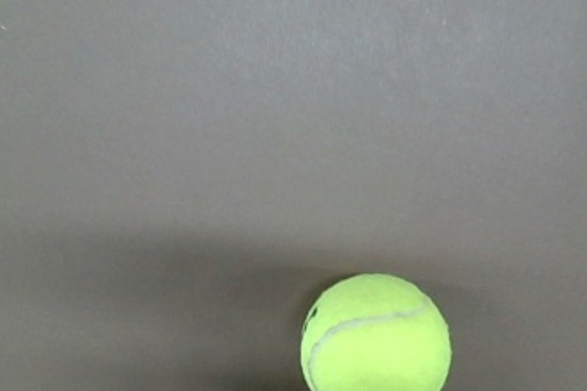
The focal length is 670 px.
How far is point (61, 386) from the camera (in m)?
0.321
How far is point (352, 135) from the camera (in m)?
0.313
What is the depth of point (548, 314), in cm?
32.1
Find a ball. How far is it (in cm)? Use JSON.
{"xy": [376, 350], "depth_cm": 25.8}
